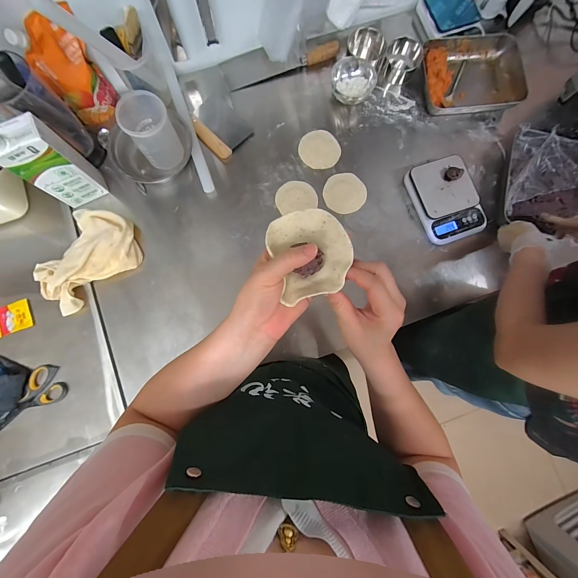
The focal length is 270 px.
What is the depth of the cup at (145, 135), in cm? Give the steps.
Endpoints: (123, 94), (181, 162)
Real size ≈ 20.1 cm
Size in the image = sqrt((181 - 123)^2 + (162 - 94)^2) = 89 px
Depth = focal length * real size / size in the image = 270 * 20.1 / 89 = 61.0 cm
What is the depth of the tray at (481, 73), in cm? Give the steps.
Endpoints: (424, 72), (525, 72)
Real size ≈ 26.4 cm
Size in the image = 525 - 424 = 101 px
Depth = focal length * real size / size in the image = 270 * 26.4 / 101 = 70.6 cm
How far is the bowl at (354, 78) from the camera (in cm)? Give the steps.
Endpoints: (353, 56), (353, 105)
Real size ≈ 12.3 cm
Size in the image = 105 - 56 = 49 px
Depth = focal length * real size / size in the image = 270 * 12.3 / 49 = 67.8 cm
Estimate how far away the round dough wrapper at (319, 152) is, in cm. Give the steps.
Endpoints: (297, 149), (341, 149)
Real size ≈ 11.1 cm
Size in the image = 341 - 297 = 44 px
Depth = focal length * real size / size in the image = 270 * 11.1 / 44 = 68.1 cm
